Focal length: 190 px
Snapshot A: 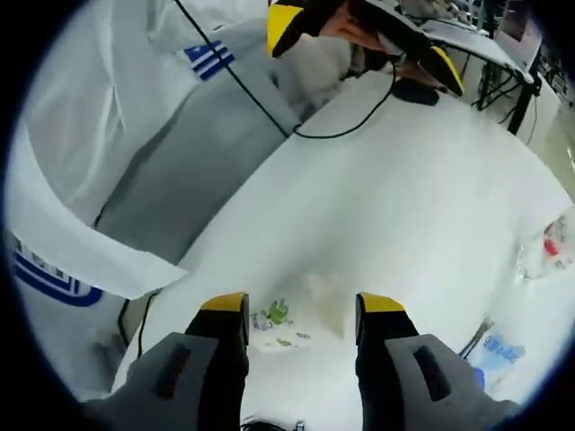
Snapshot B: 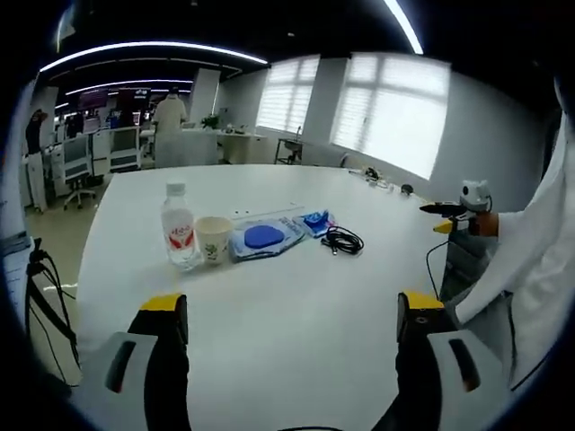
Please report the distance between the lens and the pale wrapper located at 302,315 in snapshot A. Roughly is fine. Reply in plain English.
Somewhere near 5 in.
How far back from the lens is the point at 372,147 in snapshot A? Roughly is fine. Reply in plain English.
Roughly 10 in from the viewpoint.
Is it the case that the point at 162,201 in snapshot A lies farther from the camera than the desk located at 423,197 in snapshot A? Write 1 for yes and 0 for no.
1
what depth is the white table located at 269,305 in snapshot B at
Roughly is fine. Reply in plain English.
About 12 in.
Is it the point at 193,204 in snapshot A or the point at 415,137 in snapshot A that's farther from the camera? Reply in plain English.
The point at 193,204 in snapshot A is the farther one.
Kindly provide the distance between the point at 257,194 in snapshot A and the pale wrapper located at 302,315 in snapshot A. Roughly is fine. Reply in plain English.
That's roughly 8 in.
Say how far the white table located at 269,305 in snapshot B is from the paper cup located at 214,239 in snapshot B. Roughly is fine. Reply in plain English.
roughly 6 in
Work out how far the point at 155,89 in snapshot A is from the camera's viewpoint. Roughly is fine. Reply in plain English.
Looks like 7 in.
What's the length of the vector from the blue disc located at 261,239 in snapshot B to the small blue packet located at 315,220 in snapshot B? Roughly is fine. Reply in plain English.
Close to 8 in.
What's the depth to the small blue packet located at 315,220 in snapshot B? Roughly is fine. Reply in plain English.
The small blue packet located at 315,220 in snapshot B sits about 23 in away.
